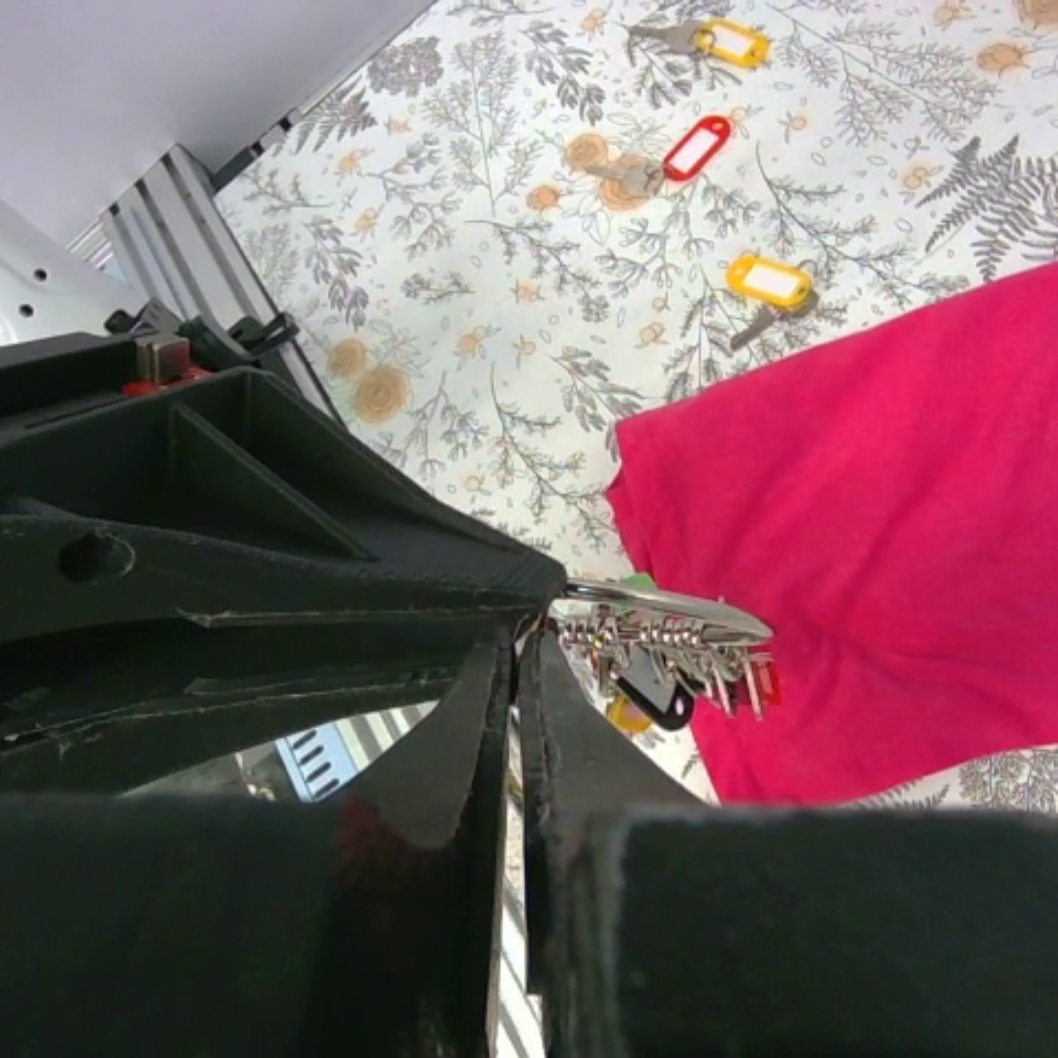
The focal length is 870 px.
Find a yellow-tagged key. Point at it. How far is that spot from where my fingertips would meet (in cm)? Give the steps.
Where the fingertips would meet: at (519, 647), depth ≈ 14.9 cm
Yellow-tagged key: at (759, 276), depth ≈ 47.6 cm
Ahead = object depth - fingertip depth = 47.6 - 14.9 = 32.7 cm
Right of the fingertips ≈ 13.1 cm
Down from the fingertips ≈ -16.4 cm
Total distance = √(ahead² + right² + down²) = √(32.7² + 13.1² + (-16.4)²) = 38.9 cm
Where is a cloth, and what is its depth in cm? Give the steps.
Position in the image: (959, 501)
Edges: (902, 317), (1031, 743)
Size in pixels = √((1031 - 902)² + (743 - 317)²) = 445 px
True size ≈ 21.1 cm
Depth = focal length · true size / size in pixels = 870 · 21.1 / 445 = 41.3 cm
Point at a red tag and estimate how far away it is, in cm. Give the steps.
Position in the image: (708, 133)
Edges: (669, 178), (724, 118)
Size in pixels = √((724 - 669)² + (178 - 118)²) = 81 px
True size ≈ 4.9 cm
Depth = focal length · true size / size in pixels = 870 · 4.9 / 81 = 52.6 cm
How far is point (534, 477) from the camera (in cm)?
49.5
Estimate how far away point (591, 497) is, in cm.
47.9
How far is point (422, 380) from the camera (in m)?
0.543
